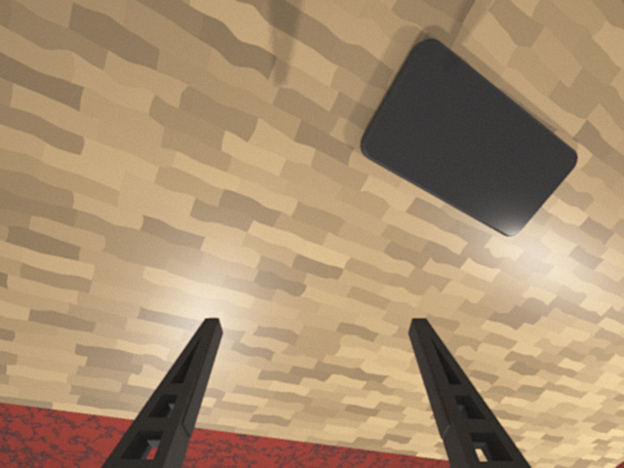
[INFO] Distance (the phone at (465, 140), the spot at pixel (40, 325)) (centimetres): 32.1
[INFO] estimated depth of the spot at pixel (599, 248) (centimetres): 25.8
[INFO] the phone at (465, 140) z-depth (centimetres): 18.8
[INFO] real distance the spot at pixel (287, 24) to the spot at pixel (297, 200) (centimetres): 9.8
[INFO] front-most of the spot at pixel (40, 325), the spot at pixel (153, 81): spot at pixel (153, 81)
[INFO] the spot at pixel (372, 156) / the spot at pixel (289, 170) distance (centimetres): 5.4
[INFO] the spot at pixel (297, 200) camera distance (centimetres): 19.7
